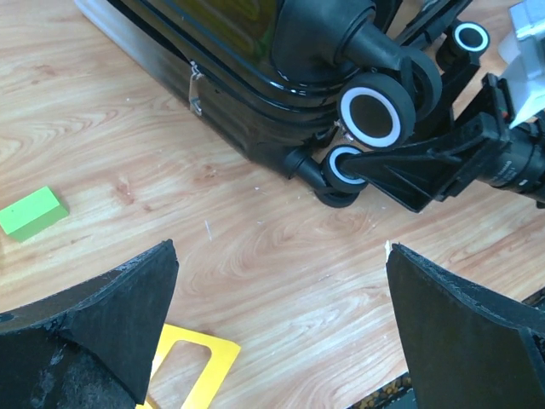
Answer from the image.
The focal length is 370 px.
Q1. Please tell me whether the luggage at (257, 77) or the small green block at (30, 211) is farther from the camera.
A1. small green block

